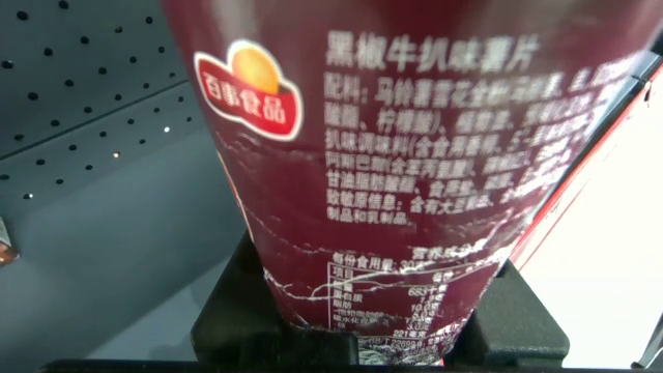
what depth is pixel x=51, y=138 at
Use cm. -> It's about 25.0 centimetres away.
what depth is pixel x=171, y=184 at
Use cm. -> It's about 29.0 centimetres away.
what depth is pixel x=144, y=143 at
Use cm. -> It's about 29.5 centimetres away.
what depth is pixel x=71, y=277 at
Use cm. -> It's about 23.2 centimetres away.
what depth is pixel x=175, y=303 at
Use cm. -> It's about 22.7 centimetres away.
